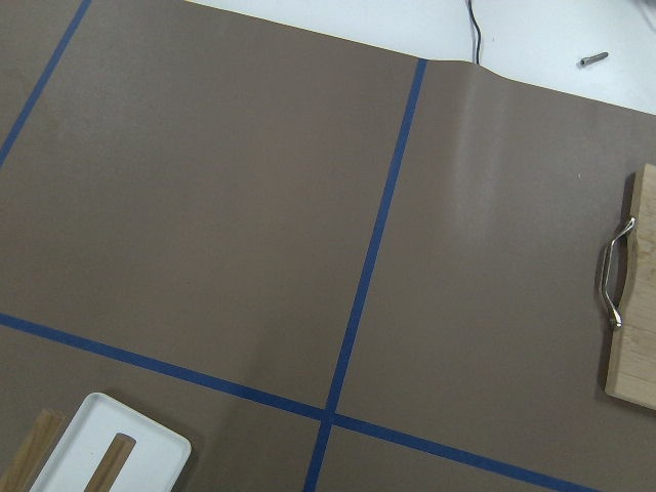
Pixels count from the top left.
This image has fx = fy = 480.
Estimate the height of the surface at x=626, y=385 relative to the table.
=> about 1.5 centimeters
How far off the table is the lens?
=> about 45.4 centimeters
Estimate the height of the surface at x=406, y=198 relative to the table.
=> about 0.0 centimeters
